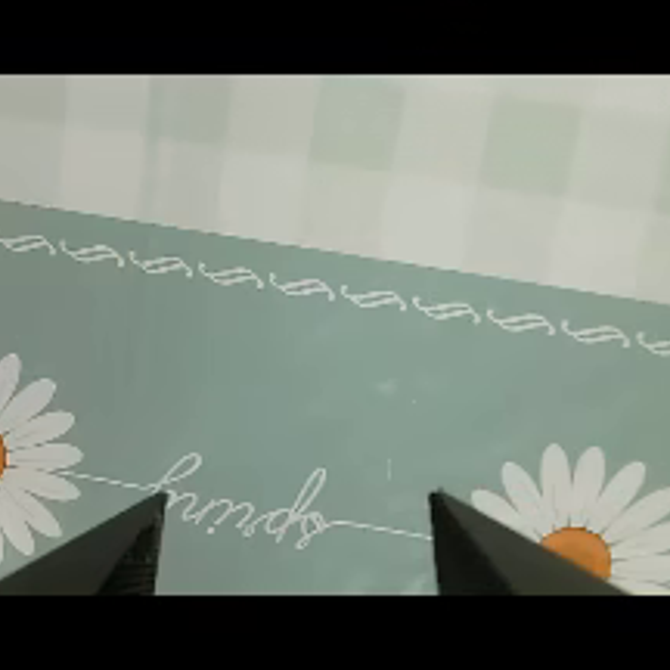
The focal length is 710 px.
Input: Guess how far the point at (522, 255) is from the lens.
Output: Roughly 33.9 cm.
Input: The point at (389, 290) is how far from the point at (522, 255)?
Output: Roughly 6.3 cm.
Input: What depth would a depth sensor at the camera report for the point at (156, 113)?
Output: Roughly 33.9 cm.
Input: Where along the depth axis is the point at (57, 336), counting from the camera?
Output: Roughly 35.2 cm.
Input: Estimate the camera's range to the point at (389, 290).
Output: Roughly 34.4 cm.
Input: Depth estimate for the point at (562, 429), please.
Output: Roughly 34.8 cm.
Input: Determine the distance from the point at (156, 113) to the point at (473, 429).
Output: Roughly 21.5 cm.
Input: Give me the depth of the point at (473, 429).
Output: Roughly 35.0 cm.
